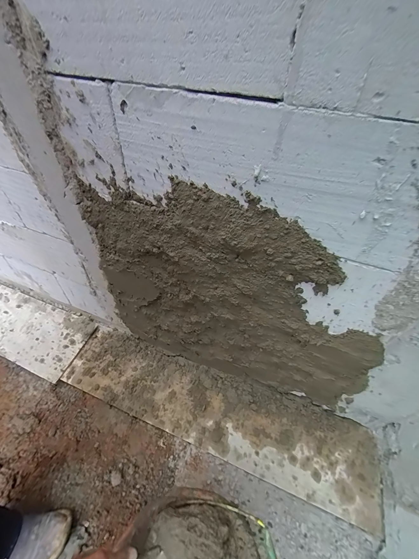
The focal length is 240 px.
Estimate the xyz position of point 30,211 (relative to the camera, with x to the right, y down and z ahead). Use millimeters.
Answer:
(-522, -199, 703)

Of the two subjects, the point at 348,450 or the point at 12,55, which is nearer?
the point at 12,55

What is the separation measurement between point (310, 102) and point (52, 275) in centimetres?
98.6

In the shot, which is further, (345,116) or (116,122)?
(116,122)

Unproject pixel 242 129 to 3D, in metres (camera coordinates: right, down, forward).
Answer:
(0.048, -0.218, 0.350)

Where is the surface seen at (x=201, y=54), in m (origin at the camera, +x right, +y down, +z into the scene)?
(-0.011, -0.291, 0.311)

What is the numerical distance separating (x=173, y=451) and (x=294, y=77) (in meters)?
0.949

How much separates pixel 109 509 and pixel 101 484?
0.073m

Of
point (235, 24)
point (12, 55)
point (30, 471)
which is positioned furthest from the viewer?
point (30, 471)

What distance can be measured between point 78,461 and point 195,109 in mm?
1022

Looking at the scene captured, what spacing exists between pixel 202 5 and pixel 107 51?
0.159m

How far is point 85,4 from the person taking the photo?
1.069ft

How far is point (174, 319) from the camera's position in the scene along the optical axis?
2.520ft

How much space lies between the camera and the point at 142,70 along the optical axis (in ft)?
1.147

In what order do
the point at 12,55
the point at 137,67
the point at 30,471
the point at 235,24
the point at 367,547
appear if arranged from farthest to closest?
the point at 30,471 → the point at 367,547 → the point at 12,55 → the point at 137,67 → the point at 235,24

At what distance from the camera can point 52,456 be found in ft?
2.600

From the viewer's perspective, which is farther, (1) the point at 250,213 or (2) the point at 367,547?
(2) the point at 367,547

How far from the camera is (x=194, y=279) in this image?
1.936ft

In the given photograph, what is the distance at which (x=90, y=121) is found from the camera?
43.5 centimetres

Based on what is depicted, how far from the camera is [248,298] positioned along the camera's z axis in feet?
1.870

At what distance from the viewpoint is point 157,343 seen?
0.925 m

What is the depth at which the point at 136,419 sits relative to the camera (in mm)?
831

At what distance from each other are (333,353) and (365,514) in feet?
1.524
